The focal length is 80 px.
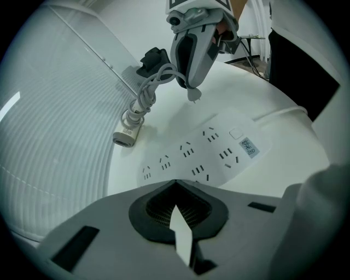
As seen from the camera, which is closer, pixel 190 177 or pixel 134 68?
pixel 190 177

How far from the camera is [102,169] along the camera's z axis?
28.2cm

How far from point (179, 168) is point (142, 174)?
0.078m

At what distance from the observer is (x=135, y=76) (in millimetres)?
889

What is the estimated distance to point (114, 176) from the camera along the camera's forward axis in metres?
0.232

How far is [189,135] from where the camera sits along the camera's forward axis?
0.133 m

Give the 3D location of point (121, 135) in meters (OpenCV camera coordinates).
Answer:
(-0.149, -0.014, 0.204)

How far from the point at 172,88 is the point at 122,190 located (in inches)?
15.48

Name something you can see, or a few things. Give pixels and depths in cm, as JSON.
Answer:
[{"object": "white power strip", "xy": [203, 158], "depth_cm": 10.4}]

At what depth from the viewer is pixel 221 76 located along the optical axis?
19.9 centimetres

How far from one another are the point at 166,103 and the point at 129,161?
21.7 cm

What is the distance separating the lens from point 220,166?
0.293 ft

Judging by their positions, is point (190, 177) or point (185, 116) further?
point (185, 116)

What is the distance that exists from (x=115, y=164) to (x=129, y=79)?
0.963 meters

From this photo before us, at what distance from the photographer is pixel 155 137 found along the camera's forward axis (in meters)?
0.213

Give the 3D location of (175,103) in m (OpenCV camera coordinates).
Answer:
(0.000, -0.112, 0.238)

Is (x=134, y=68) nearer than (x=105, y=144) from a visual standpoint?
No

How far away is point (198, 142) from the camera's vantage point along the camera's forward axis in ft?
0.393
